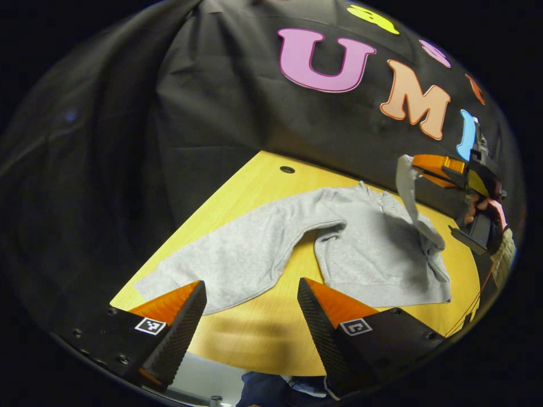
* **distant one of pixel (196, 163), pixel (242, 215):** pixel (196, 163)
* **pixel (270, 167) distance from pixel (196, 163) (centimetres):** 30
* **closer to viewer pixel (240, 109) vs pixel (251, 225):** pixel (251, 225)
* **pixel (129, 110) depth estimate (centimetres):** 35
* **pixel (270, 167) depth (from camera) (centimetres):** 64
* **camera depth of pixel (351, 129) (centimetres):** 54
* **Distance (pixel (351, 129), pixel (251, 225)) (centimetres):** 51
